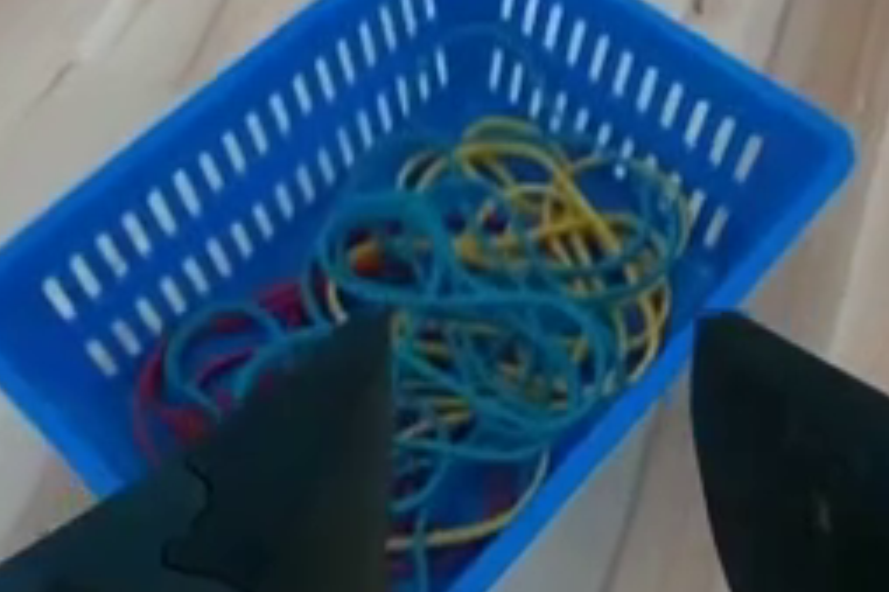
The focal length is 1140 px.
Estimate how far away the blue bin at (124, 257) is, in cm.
23.8
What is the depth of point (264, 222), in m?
0.276
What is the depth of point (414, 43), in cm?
28.6
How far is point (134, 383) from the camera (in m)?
0.259
